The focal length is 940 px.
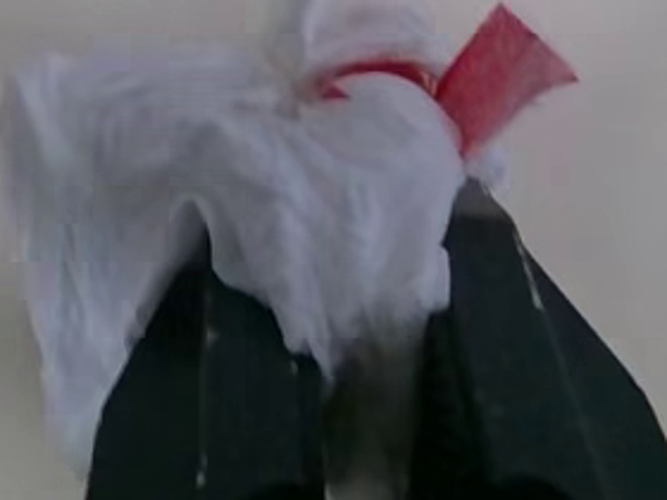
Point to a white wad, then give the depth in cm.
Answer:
(177, 160), 7.7 cm

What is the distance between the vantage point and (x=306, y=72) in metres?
0.09

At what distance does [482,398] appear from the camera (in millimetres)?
63

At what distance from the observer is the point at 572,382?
0.218 ft

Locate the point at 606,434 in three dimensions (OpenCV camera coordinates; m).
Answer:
(0.018, 0.012, 0.065)

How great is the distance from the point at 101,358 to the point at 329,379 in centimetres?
2.3

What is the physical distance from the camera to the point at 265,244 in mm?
68

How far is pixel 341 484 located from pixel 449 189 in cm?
2.4

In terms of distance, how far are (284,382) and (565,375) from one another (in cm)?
1.9

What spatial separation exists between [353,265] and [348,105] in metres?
0.02

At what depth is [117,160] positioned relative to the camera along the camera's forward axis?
82mm

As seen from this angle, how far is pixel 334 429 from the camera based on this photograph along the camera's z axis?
71mm

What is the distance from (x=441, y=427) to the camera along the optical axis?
0.218ft

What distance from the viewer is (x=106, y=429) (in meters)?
0.06

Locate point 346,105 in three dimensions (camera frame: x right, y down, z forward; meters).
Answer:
(0.001, -0.012, 0.079)
